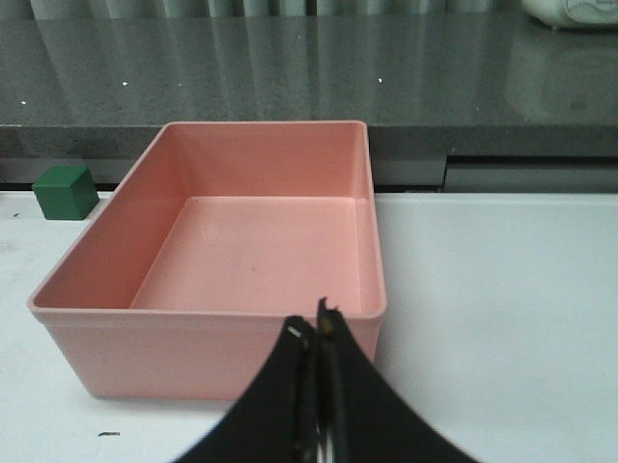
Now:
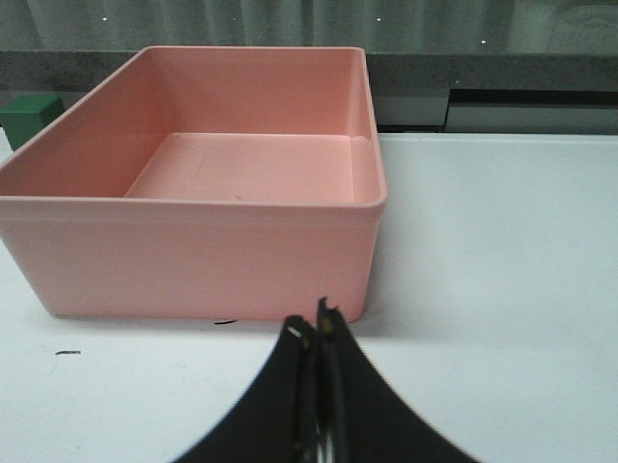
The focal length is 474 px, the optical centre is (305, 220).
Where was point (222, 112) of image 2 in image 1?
[236, 178]
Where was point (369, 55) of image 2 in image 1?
[371, 127]
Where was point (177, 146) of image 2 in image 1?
[196, 211]
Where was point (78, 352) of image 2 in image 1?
[118, 434]
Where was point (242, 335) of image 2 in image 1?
hidden
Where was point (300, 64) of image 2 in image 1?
[308, 137]
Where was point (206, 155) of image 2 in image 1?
[222, 221]
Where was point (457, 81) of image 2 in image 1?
[453, 148]
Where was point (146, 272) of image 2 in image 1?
[176, 364]
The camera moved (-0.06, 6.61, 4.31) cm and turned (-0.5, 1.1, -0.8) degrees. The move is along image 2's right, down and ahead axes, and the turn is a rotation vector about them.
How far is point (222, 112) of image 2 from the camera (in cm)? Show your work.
Match in image 1: (236, 178)
Lens distortion: small
Without the rotation = (236, 178) rotated by (0.5, -1.1, 0.8) degrees = (227, 173)
Shift in y = 173 − 112 = 61 px
Pixels from centre = 173 − 220 = -47 px
Depth = (focal length × move down − pixels from centre × move ahead) ÷ shift = (474 × 6.61 − (-47) × 4.31) ÷ 61 = (3133.14 − (-202.57)) ÷ 61 = 3335.71 ÷ 61 = 54.7 cm
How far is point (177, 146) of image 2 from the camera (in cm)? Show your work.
Match in image 1: (196, 211)
Lens distortion: small
Without the rotation = (196, 211) rotated by (0.5, -1.1, 0.8) degrees = (187, 205)
Shift in y = 205 − 146 = 59 px
Pixels from centre = 205 − 220 = -15 px
Depth = (focal length × move down − pixels from centre × move ahead) ÷ shift = (474 × 6.61 − (-15) × 4.31) ÷ 59 = (3133.14 − (-64.65)) ÷ 59 = 3197.79 ÷ 59 = 54.2 cm
